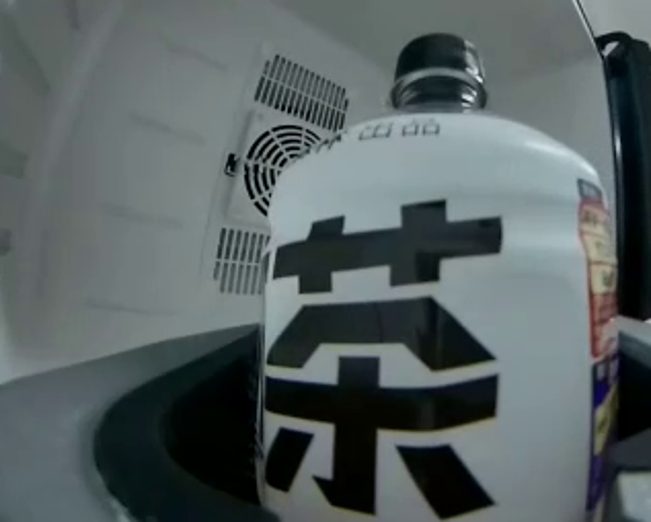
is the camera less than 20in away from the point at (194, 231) Yes.
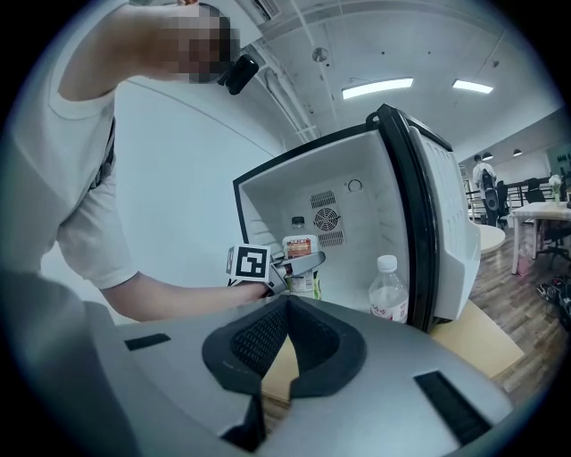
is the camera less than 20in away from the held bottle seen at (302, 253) Yes.
